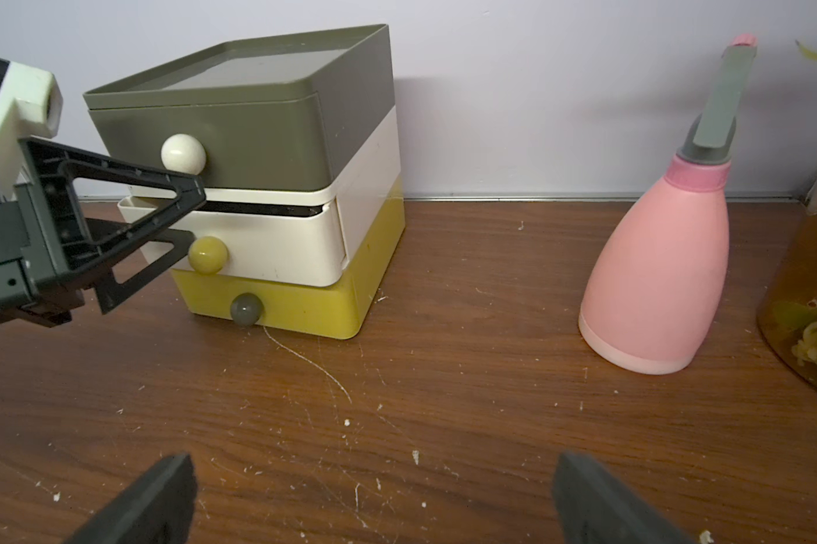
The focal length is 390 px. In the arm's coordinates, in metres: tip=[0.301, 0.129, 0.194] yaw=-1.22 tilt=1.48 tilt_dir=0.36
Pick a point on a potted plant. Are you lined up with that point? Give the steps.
Potted plant: at (803, 328)
Where the gripper would land if lowered straight down: below the picture
Error right in the picture ≈ 0.300 m
Error up in the picture ≈ 0.162 m
Picture right, in the arm's axes = (cos(yaw), sin(yaw)) = (cos(-1.22), sin(-1.22)) = (0.344, -0.939)
Picture up, in the arm's axes = (-sin(yaw), cos(yaw)) = (0.939, 0.344)
Move = error right · picture right + error up · picture up = 0.300 · (0.344, -0.939) + 0.162 · (0.939, 0.344) = (0.255, -0.226) m
Goal = tip + move = (0.301, 0.129) + (0.255, -0.226) = (0.556, -0.097) m
Length of the move = √(0.255² + (-0.226)²) = 0.341 m
Lined up (within 0.02 m)? 0.341 ≥ 0.02, so no
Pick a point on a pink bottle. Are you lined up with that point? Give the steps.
Pink bottle: at (656, 281)
Where the gripper would land if lowered straight down: below the picture
Error right in the picture ≈ 0.187 m
Error up in the picture ≈ 0.164 m
Picture right, in the arm's axes = (cos(yaw), sin(yaw)) = (cos(-1.22), sin(-1.22)) = (0.344, -0.939)
Picture up, in the arm's axes = (-sin(yaw), cos(yaw)) = (0.939, 0.344)
Move = error right · picture right + error up · picture up = 0.187 · (0.344, -0.939) + 0.164 · (0.939, 0.344) = (0.218, -0.119) m
Goal = tip + move = (0.301, 0.129) + (0.218, -0.119) = (0.519, 0.010) m
Length of the move = √(0.218² + (-0.119)²) = 0.248 m
Lined up (within 0.02 m)? 0.248 ≥ 0.02, so no
